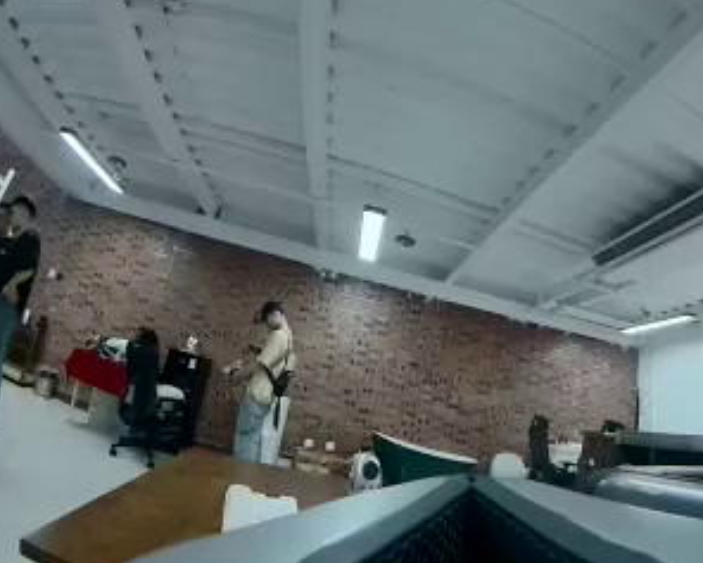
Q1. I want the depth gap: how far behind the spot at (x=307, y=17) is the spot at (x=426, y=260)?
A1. 2.74 meters

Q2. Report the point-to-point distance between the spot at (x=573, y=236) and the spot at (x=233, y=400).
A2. 4.00 meters

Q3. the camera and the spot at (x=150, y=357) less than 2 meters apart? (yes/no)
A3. No

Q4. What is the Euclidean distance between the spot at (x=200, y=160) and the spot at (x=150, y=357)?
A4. 1.85 meters

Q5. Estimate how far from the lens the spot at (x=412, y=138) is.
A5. 2.40 meters

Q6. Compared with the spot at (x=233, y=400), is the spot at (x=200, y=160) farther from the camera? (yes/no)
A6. No

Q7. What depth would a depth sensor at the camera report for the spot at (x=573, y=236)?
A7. 2.79 meters

